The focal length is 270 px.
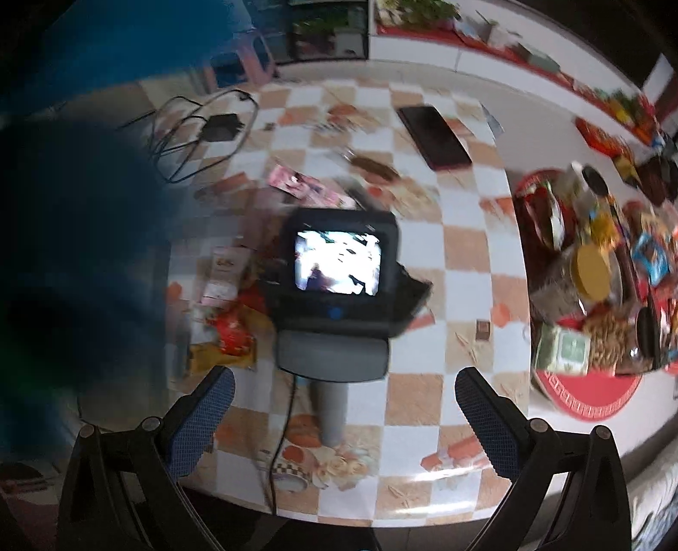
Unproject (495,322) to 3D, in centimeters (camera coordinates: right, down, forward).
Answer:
(19.3, 5.6, 28.3)

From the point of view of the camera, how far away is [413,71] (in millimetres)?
1284

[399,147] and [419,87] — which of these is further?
[419,87]

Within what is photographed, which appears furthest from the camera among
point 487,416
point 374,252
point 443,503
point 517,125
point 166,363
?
point 517,125

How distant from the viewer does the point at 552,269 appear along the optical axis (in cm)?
39.3

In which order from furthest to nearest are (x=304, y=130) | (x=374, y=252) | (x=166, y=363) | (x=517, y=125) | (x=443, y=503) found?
(x=517, y=125) > (x=304, y=130) > (x=166, y=363) > (x=443, y=503) > (x=374, y=252)

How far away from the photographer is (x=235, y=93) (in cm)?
44.6

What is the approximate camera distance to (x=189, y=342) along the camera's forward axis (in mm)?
295

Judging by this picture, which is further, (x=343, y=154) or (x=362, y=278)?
(x=343, y=154)

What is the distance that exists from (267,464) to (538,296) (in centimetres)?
53.9

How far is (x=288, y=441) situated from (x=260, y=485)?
0.075 m

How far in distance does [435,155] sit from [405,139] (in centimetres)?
6.0

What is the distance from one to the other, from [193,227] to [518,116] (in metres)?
1.656

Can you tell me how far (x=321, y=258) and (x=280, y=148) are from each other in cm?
29.1

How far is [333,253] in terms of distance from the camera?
7.11 inches

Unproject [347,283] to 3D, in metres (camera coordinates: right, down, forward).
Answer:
(0.006, 0.006, 0.185)

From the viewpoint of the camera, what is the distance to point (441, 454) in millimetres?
236

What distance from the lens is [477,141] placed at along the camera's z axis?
0.376 m

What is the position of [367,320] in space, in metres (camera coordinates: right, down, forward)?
(0.021, 0.032, 0.188)

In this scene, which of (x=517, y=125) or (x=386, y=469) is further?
(x=517, y=125)

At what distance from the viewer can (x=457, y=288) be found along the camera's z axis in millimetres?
300

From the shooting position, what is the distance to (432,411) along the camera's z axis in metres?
0.256

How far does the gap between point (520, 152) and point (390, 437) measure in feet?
5.080
